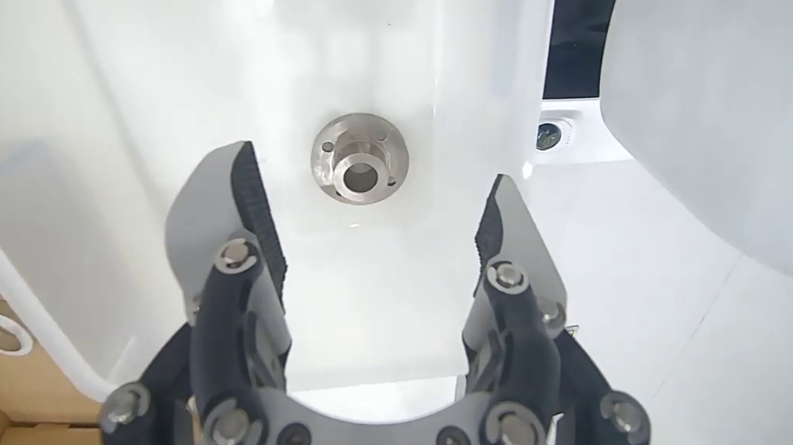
Query: How much jaw opening does the metal flanged bushing seen at (x=358, y=154) require? Answer in millimetres.
Result: 54 mm.
Query: Find the depth of the metal flanged bushing seen at (x=358, y=154). Answer in millimetres.
Result: 195 mm.
